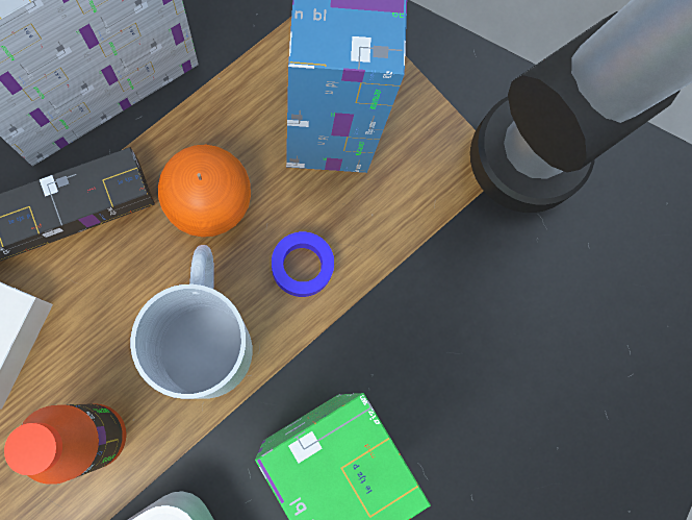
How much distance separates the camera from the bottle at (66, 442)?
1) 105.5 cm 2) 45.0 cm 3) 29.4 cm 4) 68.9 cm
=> 2
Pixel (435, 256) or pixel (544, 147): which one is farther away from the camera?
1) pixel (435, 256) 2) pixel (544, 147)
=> 1
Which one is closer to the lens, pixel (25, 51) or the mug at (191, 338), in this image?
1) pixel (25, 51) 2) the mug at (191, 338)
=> 1
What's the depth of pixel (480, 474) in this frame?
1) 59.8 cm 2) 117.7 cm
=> 1
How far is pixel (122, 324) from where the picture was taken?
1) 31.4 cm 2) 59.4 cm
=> 2
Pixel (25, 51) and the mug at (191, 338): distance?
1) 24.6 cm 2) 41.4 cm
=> 1
